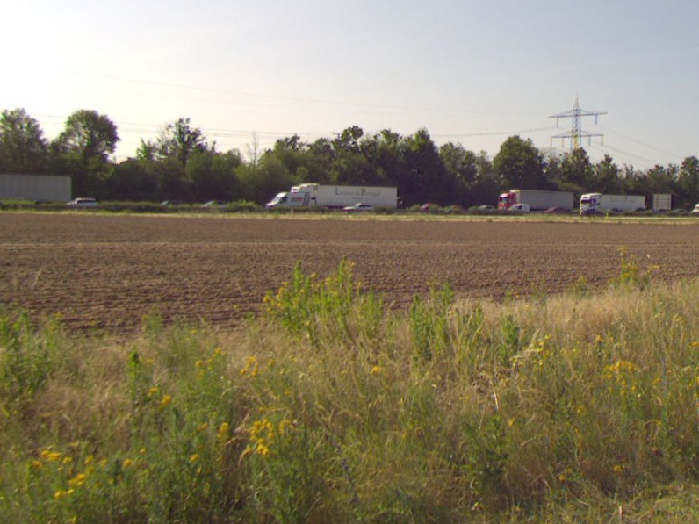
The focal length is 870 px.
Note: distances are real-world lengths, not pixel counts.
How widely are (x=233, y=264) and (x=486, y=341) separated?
1030 centimetres

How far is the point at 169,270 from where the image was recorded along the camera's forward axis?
15173mm

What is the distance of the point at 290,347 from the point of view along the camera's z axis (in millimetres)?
6886

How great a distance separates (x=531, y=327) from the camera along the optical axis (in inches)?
316

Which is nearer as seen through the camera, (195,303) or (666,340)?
(666,340)

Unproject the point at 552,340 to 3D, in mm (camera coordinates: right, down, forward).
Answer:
(1691, 628, 7123)

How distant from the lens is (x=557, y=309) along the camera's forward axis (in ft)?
28.1

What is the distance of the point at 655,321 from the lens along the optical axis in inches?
304

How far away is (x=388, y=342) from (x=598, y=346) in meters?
1.73

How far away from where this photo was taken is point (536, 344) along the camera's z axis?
696 cm

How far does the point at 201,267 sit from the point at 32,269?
2692mm

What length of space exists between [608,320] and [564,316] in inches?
18.5

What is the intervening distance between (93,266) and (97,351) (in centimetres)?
852

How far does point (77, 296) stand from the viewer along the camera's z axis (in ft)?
37.7

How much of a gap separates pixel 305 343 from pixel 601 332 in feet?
8.68

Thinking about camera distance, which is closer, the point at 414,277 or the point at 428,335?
the point at 428,335

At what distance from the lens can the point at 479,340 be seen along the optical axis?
683 centimetres

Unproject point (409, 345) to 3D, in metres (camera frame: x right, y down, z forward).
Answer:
(0.50, 0.65, 7.16)

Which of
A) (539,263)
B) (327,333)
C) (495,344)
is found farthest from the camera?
(539,263)

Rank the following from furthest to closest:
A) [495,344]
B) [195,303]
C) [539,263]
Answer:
[539,263] > [195,303] > [495,344]

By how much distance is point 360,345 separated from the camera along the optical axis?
7.06m

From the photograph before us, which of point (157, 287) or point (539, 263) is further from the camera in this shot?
point (539, 263)

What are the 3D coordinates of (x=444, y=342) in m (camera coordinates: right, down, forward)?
(0.76, 0.60, 6.81)
